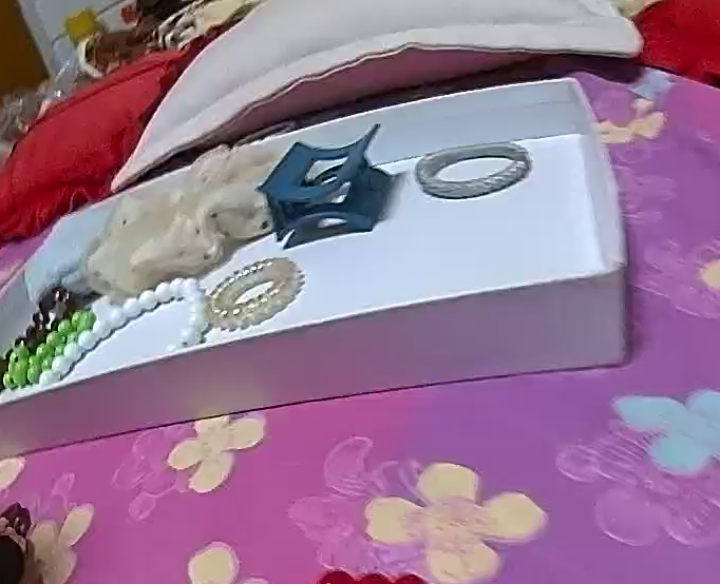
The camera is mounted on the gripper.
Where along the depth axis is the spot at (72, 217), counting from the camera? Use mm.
397 millimeters

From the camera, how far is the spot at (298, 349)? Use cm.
19.6 centimeters

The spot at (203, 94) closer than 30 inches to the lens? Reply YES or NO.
YES

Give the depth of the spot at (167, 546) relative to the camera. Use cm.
17.9 centimeters

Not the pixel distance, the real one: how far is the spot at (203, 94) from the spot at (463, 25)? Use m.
0.216 meters

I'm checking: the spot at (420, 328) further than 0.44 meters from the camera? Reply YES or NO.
NO

